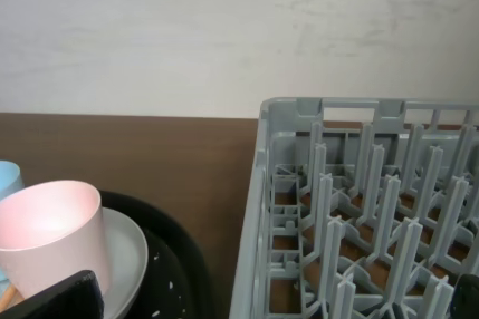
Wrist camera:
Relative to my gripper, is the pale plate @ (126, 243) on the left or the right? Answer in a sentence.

To center on the pale plate @ (126, 243), the arm must translate left.

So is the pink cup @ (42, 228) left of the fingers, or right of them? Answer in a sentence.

In the photo, the pink cup @ (42, 228) is found to the left of the gripper.

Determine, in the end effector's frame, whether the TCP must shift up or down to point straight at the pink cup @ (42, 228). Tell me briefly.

Go down.

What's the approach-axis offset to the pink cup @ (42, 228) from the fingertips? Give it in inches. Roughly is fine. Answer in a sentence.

The approach depth from the fingertips to the pink cup @ (42, 228) is about 6 in.

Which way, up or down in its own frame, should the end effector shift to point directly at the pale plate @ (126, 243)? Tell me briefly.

Shift down.

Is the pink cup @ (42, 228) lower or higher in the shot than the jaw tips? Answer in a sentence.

In the shot, the pink cup @ (42, 228) appears higher than the jaw tips.

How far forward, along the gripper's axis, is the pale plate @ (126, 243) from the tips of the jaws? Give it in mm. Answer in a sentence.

The pale plate @ (126, 243) lies ahead of the gripper tips, along the gripper axis, by 202 mm.

